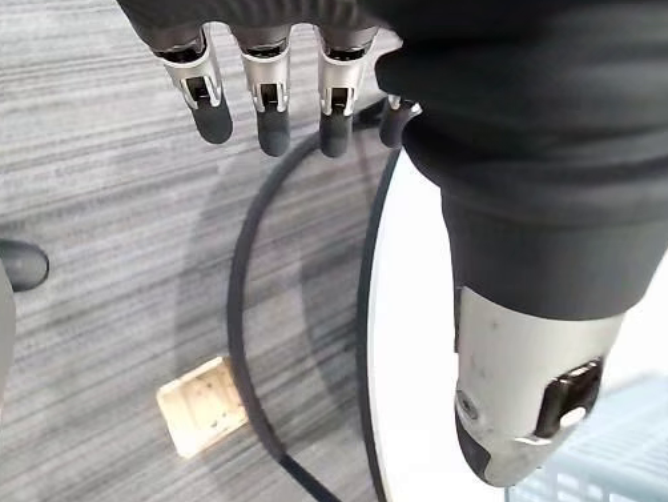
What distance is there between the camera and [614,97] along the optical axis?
0.05 metres

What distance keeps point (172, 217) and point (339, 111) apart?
464mm

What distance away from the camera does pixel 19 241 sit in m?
0.48

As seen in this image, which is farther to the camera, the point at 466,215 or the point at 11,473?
the point at 11,473

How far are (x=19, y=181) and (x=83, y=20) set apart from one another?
231 millimetres

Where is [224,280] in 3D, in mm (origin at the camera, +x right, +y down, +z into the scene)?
(-168, 45, 609)

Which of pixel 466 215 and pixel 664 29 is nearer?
pixel 664 29

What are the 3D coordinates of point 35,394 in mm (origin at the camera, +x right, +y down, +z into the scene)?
(-378, 182, 496)

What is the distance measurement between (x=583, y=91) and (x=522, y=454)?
8.0cm

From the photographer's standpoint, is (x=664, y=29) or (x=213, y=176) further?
(x=213, y=176)

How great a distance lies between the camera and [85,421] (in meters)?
0.52

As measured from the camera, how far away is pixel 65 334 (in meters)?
0.51

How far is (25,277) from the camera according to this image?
46.9 cm

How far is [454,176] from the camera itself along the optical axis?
0.07m

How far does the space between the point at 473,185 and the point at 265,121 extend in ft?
0.43

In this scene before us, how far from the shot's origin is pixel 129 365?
547mm

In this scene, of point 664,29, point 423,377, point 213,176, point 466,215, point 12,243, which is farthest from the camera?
point 213,176

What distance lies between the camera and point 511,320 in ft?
0.25

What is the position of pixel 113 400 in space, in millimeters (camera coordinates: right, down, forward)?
(-300, 203, 539)

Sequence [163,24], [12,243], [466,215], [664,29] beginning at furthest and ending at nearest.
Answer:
[12,243]
[163,24]
[466,215]
[664,29]

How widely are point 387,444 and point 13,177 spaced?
528 mm

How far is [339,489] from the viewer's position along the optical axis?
0.70 metres

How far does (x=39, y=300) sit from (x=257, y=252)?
0.962 ft
